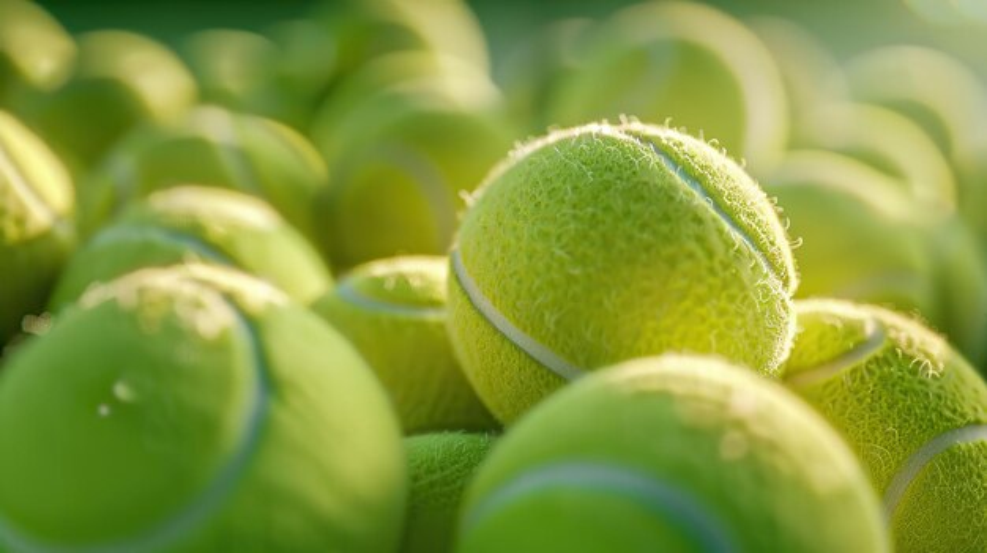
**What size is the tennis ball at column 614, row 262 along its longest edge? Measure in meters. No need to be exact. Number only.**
0.07

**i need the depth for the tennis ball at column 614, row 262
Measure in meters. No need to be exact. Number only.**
0.30

